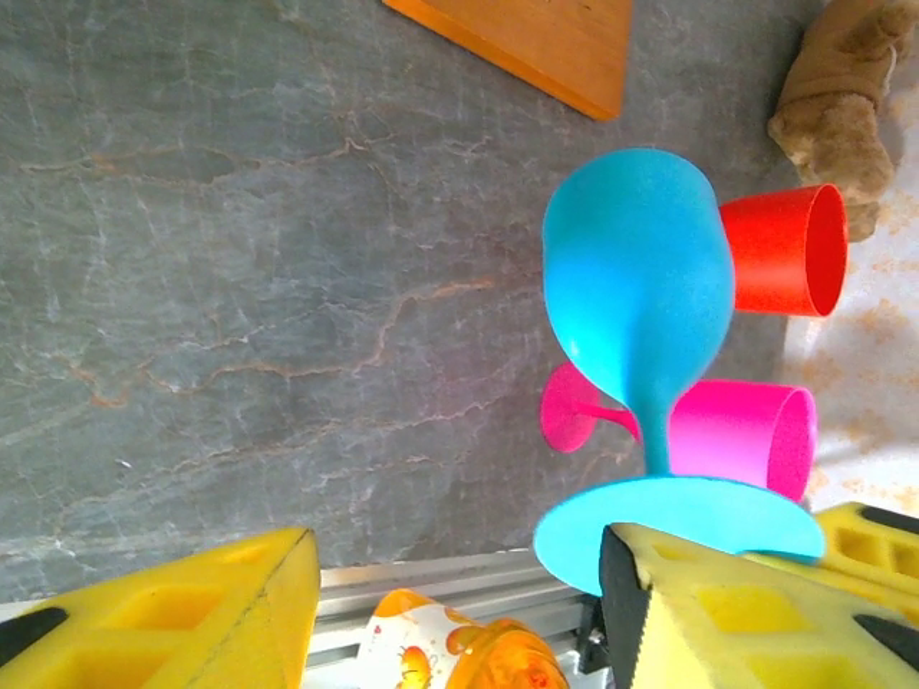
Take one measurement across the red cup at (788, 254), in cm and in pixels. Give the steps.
Actual span: about 7.7 cm
Endpoints: (779, 192), (798, 314)
Apparent span = sqrt((798 - 779)^2 + (314 - 192)^2) = 123 px
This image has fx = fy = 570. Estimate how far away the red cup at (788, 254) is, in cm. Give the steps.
Depth = focal length * actual span / apparent span = 570 * 7.7 / 123 = 35.7 cm
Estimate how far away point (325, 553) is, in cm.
32.5
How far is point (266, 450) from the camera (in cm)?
29.7
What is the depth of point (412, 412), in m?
0.358
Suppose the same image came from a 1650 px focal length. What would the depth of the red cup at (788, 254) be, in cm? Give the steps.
Depth = focal length * actual span / apparent span = 1650 * 7.7 / 123 = 103.3 cm
